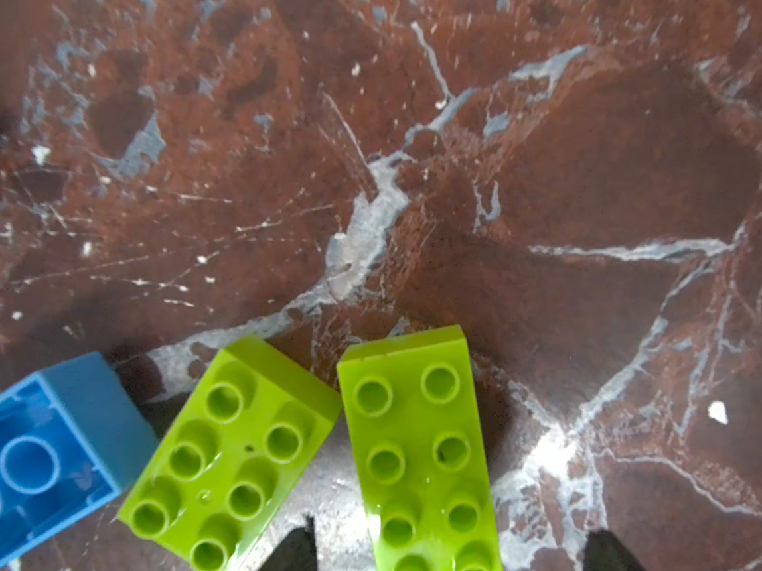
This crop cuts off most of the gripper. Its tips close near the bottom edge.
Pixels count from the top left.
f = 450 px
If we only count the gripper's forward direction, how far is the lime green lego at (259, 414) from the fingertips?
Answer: About 2.1 centimetres, forward only.
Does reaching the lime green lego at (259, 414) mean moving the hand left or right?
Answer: Going by the photo, left.
